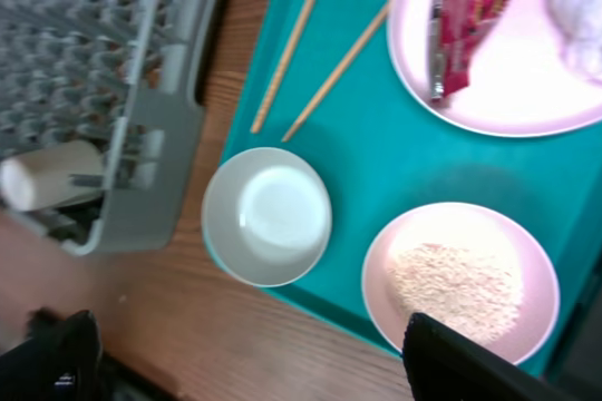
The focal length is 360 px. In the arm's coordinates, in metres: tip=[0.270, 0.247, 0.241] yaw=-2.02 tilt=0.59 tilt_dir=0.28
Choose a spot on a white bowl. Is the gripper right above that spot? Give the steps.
White bowl: at (266, 212)
Spot straight below the gripper: (365, 238)
Error right in the picture: about -0.094 m
Error up in the picture: about 0.022 m
Picture right, in the arm's axes = (cos(yaw), sin(yaw)) = (cos(-2.02), sin(-2.02)) = (-0.434, -0.901)
Picture up, in the arm's axes = (-sin(yaw), cos(yaw)) = (0.901, -0.434)
Move = error right * picture right + error up * picture up = -0.094 * (-0.434, -0.901) + 0.022 * (0.901, -0.434) = (0.061, 0.075) m
Goal = tip + move = (0.270, 0.247) + (0.061, 0.075) = (0.331, 0.322) m
Distance to move = sqrt(0.061^2 + 0.075^2) = 0.097 m
Lined up (within 0.02 m)? 0.097 >= 0.02, so no
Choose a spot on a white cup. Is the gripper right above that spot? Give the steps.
White cup: at (36, 185)
Spot straight below the gripper: (365, 238)
Error right in the picture: about -0.301 m
Error up in the picture: about 0.047 m
Picture right, in the arm's axes = (cos(yaw), sin(yaw)) = (cos(-2.02), sin(-2.02)) = (-0.434, -0.901)
Picture up, in the arm's axes = (-sin(yaw), cos(yaw)) = (0.901, -0.434)
Move = error right * picture right + error up * picture up = -0.301 * (-0.434, -0.901) + 0.047 * (0.901, -0.434) = (0.173, 0.251) m
Goal = tip + move = (0.270, 0.247) + (0.173, 0.251) = (0.443, 0.498) m
Distance to move = sqrt(0.173^2 + 0.251^2) = 0.305 m
Lined up (within 0.02 m)? 0.305 >= 0.02, so no
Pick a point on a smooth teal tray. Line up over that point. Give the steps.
Smooth teal tray: at (398, 162)
Spot straight below the gripper: (365, 238)
Error right in the picture: about 0.026 m
Error up in the picture: about 0.067 m
Picture right, in the arm's axes = (cos(yaw), sin(yaw)) = (cos(-2.02), sin(-2.02)) = (-0.434, -0.901)
Picture up, in the arm's axes = (-sin(yaw), cos(yaw)) = (0.901, -0.434)
Move = error right * picture right + error up * picture up = 0.026 * (-0.434, -0.901) + 0.067 * (0.901, -0.434) = (0.049, -0.053) m
Goal = tip + move = (0.270, 0.247) + (0.049, -0.053) = (0.319, 0.194) m
Distance to move = sqrt(0.049^2 + (-0.053)^2) = 0.072 m
Lined up before moving (within 0.02 m)? 0.072 >= 0.02, so no
